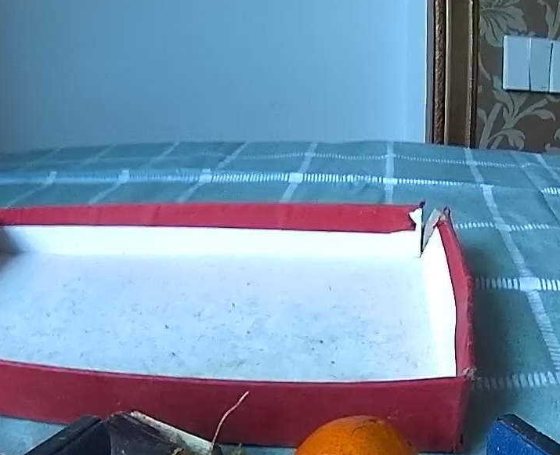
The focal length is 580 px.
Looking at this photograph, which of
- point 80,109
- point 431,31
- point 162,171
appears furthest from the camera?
point 80,109

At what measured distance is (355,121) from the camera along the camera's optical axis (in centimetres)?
96.4

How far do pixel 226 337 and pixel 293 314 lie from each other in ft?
0.13

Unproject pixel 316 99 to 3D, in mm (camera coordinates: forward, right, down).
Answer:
(948, 59, -212)

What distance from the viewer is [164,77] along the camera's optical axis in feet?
3.02

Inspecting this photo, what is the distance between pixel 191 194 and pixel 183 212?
0.15 metres

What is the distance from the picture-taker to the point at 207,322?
12.12 inches

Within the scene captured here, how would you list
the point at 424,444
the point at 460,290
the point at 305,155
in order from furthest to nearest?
the point at 305,155 > the point at 460,290 > the point at 424,444

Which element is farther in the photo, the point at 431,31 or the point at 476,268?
the point at 431,31

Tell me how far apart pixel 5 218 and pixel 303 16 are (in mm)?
644

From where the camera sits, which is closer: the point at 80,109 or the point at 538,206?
the point at 538,206

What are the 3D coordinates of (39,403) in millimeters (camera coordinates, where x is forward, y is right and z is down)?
(221, -100, 71)

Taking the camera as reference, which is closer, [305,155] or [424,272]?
[424,272]

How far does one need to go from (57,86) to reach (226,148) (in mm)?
389

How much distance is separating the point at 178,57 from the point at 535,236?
0.67 meters

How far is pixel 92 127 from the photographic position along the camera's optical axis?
0.94 m

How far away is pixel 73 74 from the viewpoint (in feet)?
2.98

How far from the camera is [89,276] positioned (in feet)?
1.19

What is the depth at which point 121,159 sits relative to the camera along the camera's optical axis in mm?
695

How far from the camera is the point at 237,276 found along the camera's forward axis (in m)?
0.36

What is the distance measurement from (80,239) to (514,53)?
761 millimetres

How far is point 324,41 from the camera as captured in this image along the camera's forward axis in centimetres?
91.9

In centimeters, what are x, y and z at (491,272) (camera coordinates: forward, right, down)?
(35.7, 13.5, 2.7)
